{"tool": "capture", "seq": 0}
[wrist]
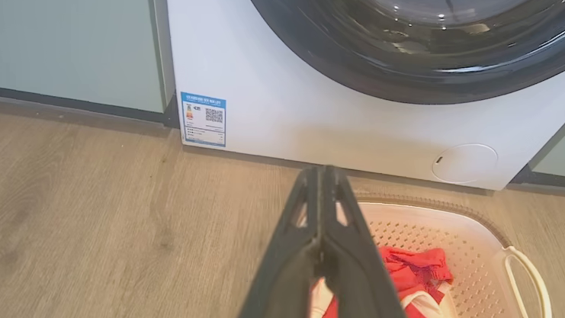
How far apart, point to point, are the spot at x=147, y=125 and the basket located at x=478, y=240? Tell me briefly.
59.1 centimetres or so.
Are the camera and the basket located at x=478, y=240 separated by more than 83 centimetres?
no
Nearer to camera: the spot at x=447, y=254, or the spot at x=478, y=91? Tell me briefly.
The spot at x=478, y=91 is closest.
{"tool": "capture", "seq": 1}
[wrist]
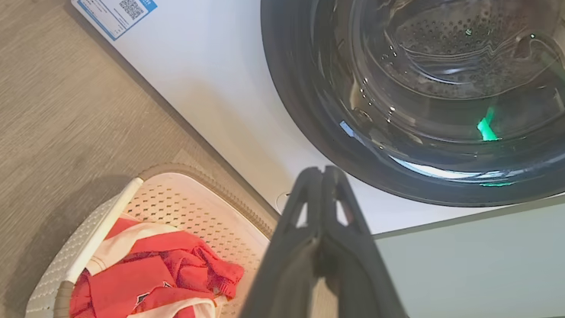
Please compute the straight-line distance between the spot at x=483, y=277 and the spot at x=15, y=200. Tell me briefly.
Around 79.7 centimetres, point to point.
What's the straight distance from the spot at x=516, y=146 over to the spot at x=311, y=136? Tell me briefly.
Somewhere around 27.2 centimetres.
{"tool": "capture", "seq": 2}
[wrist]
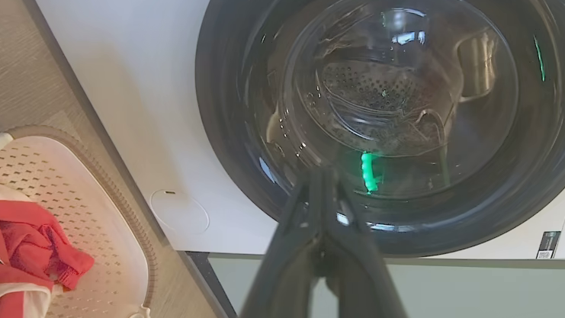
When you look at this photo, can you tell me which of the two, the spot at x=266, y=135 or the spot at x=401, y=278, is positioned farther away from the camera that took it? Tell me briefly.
It would be the spot at x=401, y=278.
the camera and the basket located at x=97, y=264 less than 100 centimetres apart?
yes
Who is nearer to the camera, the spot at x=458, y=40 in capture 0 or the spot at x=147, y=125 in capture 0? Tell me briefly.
The nearer one is the spot at x=458, y=40 in capture 0.
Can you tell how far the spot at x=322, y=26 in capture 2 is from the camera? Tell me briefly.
That's 42.8 centimetres.
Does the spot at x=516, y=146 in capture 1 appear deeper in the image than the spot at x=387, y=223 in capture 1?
no
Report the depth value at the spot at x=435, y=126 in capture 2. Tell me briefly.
Approximately 47.4 centimetres.
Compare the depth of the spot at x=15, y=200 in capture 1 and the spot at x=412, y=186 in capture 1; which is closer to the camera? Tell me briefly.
The spot at x=15, y=200 in capture 1, I think.
